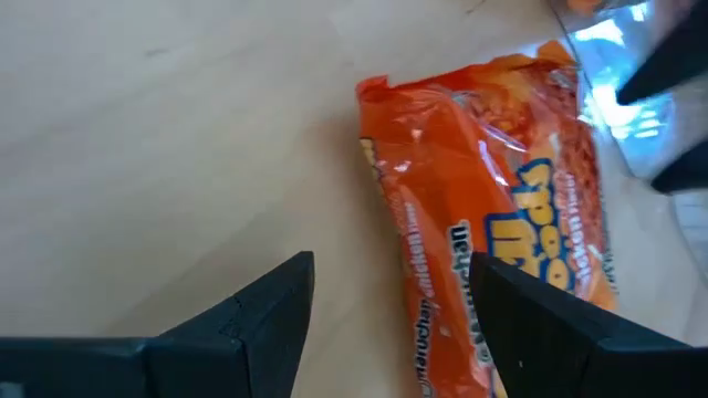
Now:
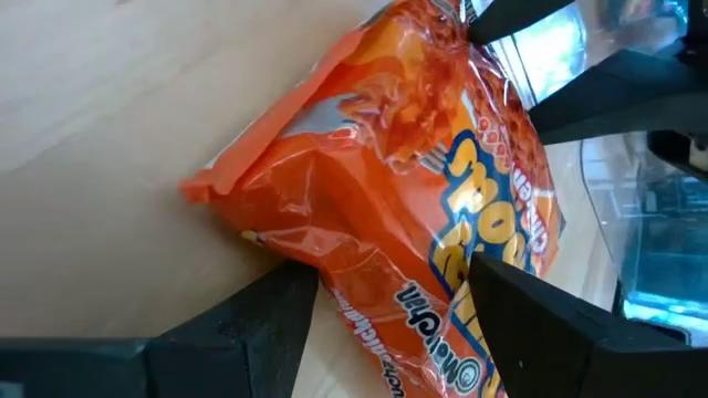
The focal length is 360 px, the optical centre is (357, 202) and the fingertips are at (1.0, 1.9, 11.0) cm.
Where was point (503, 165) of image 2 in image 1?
[559, 202]
